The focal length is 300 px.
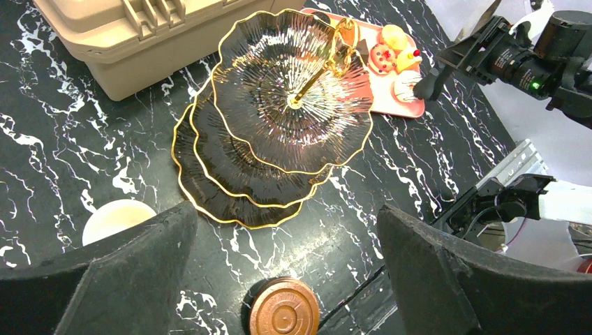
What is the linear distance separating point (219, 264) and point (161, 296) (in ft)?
1.258

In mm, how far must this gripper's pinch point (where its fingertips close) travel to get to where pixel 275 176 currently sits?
226

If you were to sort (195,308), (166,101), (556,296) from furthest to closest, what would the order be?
(166,101), (195,308), (556,296)

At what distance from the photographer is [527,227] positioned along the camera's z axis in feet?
2.377

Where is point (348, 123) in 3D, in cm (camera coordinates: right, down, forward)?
(5.9, -4.8, 30.7)

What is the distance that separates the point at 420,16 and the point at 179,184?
28.74 inches

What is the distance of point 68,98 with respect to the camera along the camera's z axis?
1.489 ft

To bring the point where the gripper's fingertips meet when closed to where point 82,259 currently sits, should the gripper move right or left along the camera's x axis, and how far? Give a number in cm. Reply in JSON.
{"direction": "left", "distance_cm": 5.1}

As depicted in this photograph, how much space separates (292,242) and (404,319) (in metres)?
0.414

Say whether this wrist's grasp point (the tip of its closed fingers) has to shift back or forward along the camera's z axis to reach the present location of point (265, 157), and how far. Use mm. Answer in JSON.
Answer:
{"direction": "forward", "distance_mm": 117}

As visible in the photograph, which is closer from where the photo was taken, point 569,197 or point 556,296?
point 556,296

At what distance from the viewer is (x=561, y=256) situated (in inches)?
29.29

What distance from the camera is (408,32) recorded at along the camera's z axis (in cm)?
74.7

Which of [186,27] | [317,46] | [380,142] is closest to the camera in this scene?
[317,46]

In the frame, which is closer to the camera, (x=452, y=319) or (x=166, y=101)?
(x=452, y=319)

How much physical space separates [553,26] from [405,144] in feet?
0.990

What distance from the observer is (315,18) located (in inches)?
12.24

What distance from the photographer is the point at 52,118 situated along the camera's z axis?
17.33 inches

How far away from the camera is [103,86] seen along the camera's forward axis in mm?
423

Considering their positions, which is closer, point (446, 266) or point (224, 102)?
point (446, 266)

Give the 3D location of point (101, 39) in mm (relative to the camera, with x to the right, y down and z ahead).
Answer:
(-195, -135, 308)

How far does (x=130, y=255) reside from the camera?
0.088m

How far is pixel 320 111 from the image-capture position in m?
0.300

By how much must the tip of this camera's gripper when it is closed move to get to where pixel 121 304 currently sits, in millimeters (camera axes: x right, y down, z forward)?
(-45, 20, -66)

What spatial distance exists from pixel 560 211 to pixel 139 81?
2.401ft

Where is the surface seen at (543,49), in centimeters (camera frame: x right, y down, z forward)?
(38.1, -18.3, 44.9)

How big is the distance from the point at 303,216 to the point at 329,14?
1.478 feet
